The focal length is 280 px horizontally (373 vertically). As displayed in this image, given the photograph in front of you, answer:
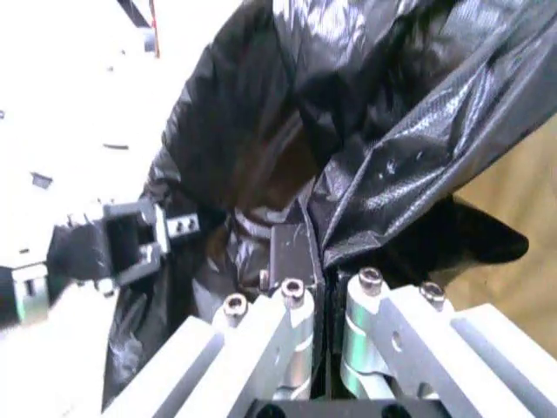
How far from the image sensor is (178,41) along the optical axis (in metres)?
0.63
